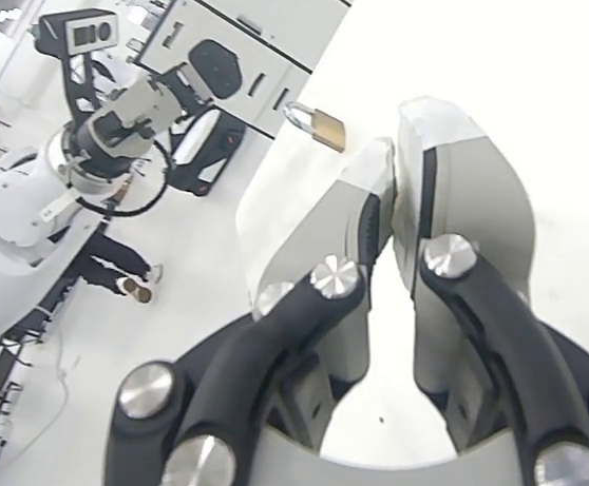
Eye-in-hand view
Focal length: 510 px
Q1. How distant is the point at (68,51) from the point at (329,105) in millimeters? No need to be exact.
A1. 263 mm

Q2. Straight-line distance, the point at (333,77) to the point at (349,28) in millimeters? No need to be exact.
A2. 73 mm

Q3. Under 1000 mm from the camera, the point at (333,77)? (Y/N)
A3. Y

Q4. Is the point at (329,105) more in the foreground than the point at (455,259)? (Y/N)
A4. N

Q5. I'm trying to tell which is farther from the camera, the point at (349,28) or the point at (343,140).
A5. The point at (349,28)

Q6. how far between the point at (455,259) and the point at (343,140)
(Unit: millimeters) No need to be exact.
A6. 409 mm

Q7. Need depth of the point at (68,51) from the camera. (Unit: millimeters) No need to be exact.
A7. 443 mm

